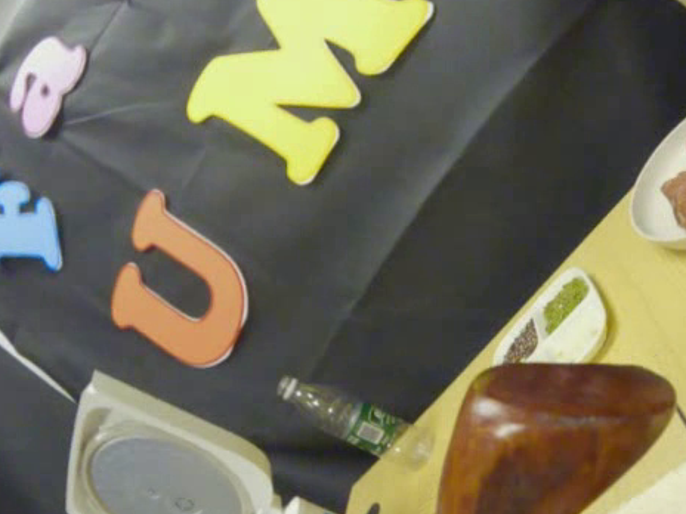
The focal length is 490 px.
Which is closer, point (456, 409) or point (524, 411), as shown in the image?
point (524, 411)

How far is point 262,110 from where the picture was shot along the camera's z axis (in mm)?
721

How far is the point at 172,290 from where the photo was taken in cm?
86.8

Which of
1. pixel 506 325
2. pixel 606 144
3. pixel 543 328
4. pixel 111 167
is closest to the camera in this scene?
pixel 543 328

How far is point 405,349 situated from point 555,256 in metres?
0.293

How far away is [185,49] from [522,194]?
638 millimetres

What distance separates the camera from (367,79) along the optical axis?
65.5 cm

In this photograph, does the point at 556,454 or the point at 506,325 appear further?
the point at 506,325

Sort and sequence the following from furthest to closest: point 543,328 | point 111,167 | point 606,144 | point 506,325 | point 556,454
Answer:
point 111,167 → point 506,325 → point 606,144 → point 543,328 → point 556,454

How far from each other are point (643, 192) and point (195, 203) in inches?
27.11

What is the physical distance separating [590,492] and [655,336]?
0.336 m

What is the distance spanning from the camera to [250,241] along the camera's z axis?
79.4 centimetres

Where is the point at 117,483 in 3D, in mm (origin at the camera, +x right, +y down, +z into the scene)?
(-277, 258, 434)

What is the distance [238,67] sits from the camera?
2.334ft

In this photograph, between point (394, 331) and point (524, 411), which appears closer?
point (524, 411)

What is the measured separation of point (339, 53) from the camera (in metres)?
0.654

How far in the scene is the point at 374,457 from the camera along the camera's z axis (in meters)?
0.851

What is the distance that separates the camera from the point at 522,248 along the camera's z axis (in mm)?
654

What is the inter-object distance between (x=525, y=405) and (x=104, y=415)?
1.547 ft

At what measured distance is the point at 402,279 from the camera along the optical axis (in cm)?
72.3

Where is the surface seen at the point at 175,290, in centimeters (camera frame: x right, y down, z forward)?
(-32.3, 5.8, 86.6)

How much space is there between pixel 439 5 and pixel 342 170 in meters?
0.313

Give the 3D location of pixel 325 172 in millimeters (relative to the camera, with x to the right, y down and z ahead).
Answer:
(-31, -146, 719)
